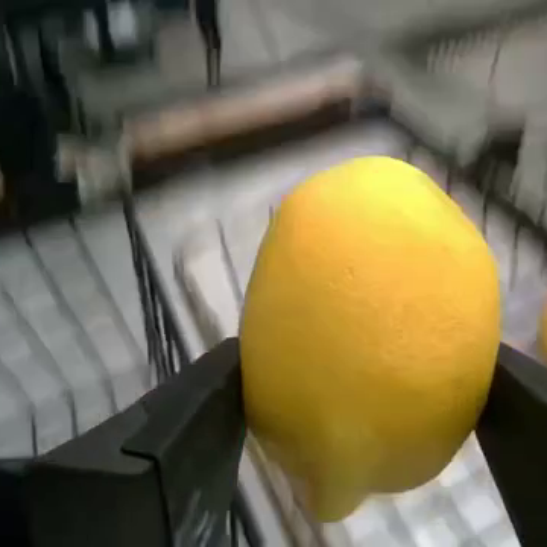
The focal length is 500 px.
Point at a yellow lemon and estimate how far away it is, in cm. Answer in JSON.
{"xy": [369, 342], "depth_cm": 7.9}
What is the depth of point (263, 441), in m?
0.092
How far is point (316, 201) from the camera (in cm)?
8.8
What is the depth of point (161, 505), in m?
0.061
